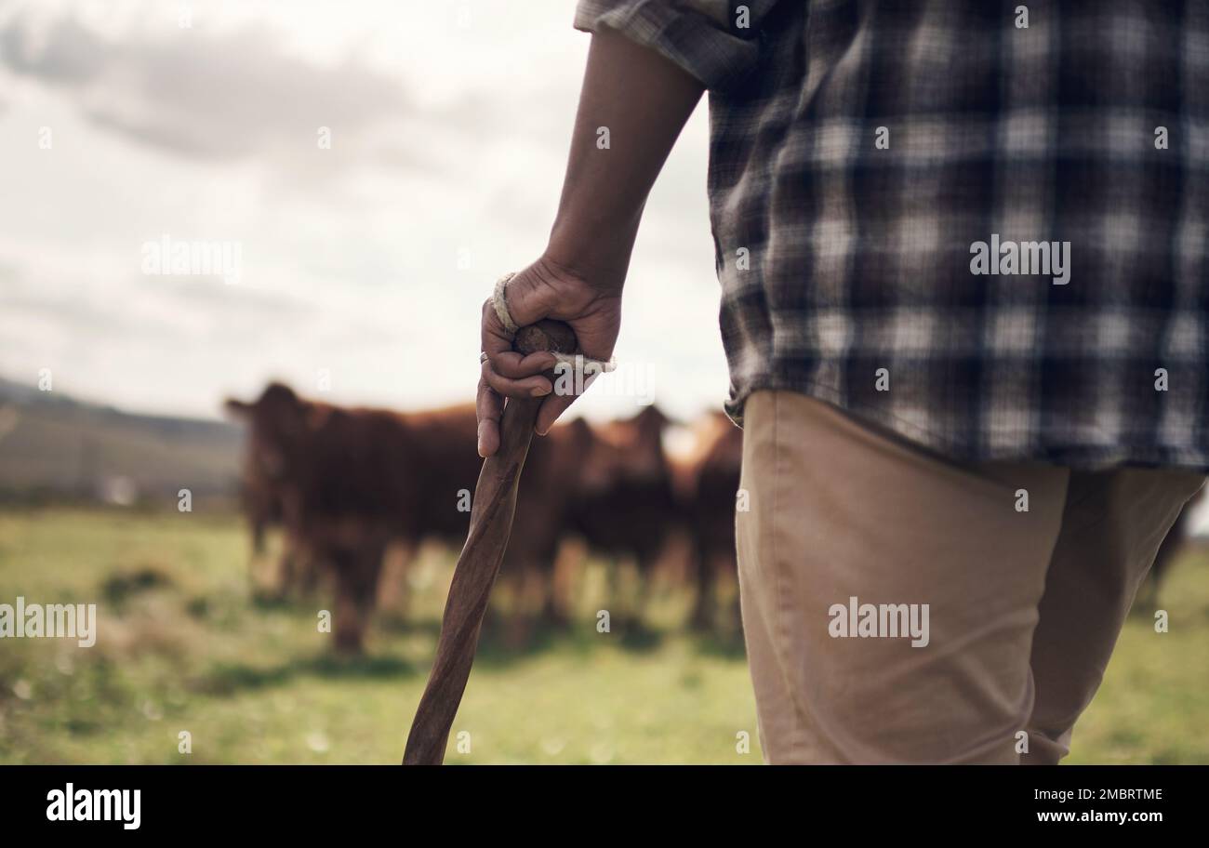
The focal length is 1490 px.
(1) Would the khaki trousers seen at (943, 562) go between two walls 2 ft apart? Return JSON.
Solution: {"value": true}
